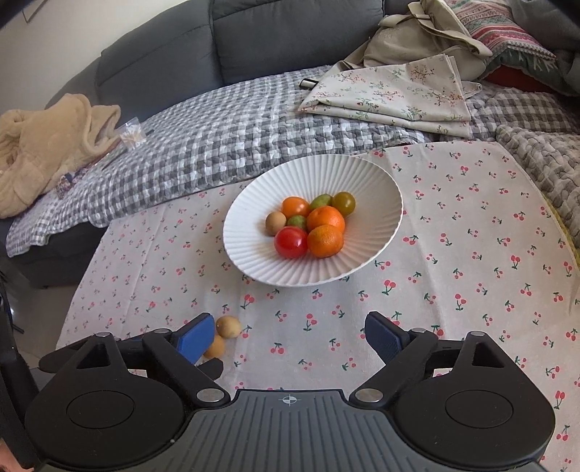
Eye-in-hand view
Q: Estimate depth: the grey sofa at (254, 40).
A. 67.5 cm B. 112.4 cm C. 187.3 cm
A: A.
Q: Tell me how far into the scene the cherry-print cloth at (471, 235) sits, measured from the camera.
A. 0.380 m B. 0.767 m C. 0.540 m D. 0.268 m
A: D.
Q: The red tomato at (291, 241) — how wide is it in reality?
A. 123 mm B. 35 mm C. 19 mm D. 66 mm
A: B.
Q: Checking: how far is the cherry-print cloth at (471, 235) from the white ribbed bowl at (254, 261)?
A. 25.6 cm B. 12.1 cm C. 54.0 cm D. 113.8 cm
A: A.
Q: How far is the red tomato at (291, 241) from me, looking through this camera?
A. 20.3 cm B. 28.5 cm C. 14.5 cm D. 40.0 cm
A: B.
